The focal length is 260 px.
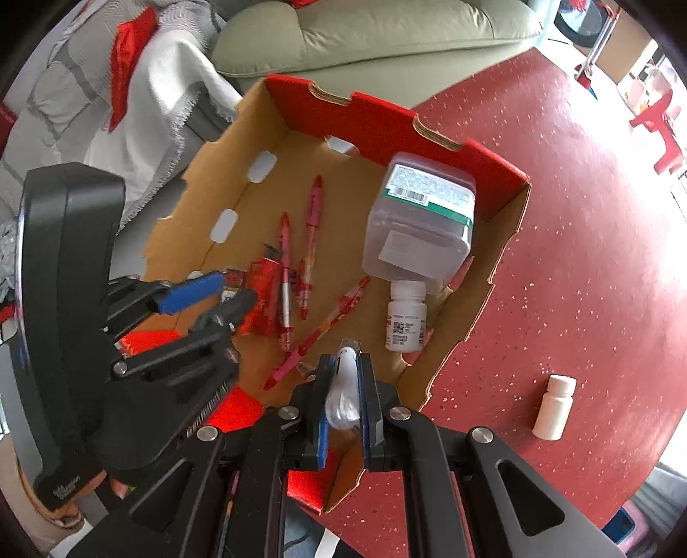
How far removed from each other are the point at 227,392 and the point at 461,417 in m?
0.208

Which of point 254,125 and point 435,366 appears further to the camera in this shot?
point 254,125

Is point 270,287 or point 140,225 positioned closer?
point 270,287

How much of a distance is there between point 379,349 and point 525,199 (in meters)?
0.167

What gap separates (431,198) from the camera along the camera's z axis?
0.148 meters

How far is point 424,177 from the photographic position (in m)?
0.157

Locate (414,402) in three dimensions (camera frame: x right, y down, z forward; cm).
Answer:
(4.3, 6.8, 15.2)

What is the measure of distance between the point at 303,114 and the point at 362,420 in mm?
254

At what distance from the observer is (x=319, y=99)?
0.175m

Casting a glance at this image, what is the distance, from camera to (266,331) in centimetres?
22.8

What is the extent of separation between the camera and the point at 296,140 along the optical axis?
0.252 meters

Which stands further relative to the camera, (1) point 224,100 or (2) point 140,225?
(2) point 140,225

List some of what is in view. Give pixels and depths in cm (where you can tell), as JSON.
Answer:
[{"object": "red speckled bench", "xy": [579, 214]}, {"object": "white marker", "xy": [343, 386], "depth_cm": 9.8}]

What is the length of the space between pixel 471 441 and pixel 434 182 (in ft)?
0.491

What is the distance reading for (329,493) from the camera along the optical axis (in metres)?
0.165

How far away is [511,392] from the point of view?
20.6 centimetres

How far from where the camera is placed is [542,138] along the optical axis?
0.214 metres

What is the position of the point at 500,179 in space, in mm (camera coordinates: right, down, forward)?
(110, -80, 153)
